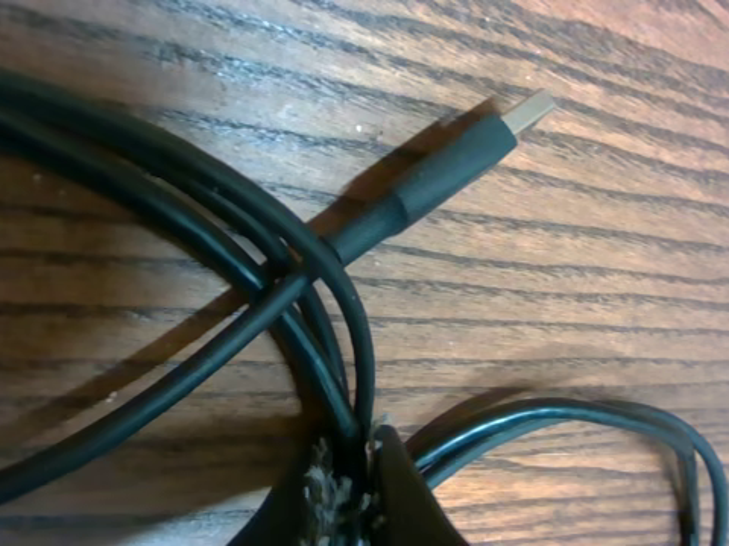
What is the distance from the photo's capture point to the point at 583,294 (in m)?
0.12

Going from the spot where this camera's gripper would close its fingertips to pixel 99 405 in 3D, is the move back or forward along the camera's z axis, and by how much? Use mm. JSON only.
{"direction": "back", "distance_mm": 18}

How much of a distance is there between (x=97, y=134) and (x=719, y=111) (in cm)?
15.2

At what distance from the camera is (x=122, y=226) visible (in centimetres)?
7.3

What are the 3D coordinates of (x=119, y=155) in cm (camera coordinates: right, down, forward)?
(-3.5, -1.7, 7.0)

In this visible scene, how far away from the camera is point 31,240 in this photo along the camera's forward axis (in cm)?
6.8

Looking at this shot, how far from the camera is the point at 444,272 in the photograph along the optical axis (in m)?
0.10

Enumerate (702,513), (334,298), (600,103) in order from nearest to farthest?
(334,298)
(600,103)
(702,513)

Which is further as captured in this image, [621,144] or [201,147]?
[621,144]

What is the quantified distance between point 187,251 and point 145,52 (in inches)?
1.16

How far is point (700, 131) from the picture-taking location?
13.2 centimetres

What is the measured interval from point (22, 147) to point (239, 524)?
74mm

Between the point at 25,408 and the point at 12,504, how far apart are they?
1.6 centimetres

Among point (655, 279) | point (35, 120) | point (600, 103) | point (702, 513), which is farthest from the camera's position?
point (702, 513)

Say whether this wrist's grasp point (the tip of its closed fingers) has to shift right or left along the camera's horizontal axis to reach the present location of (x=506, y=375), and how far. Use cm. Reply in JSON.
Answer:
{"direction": "right", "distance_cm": 3.6}

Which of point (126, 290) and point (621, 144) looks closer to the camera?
point (126, 290)

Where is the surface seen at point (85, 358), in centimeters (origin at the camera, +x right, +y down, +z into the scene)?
(-4.3, 1.3, 7.4)

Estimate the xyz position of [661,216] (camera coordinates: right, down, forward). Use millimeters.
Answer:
(80, -15, 132)

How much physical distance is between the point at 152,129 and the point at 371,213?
38mm

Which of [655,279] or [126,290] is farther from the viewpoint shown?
[655,279]

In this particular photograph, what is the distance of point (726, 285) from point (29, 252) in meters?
0.18

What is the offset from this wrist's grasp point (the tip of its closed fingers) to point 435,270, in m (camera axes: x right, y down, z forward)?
(0.016, -0.034, 0.006)

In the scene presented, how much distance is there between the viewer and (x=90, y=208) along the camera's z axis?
0.07 metres

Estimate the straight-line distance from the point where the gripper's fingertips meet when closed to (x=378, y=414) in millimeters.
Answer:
10

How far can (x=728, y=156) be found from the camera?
0.14 m

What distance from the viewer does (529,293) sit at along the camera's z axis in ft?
0.38

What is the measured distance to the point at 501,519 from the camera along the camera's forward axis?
0.13 m
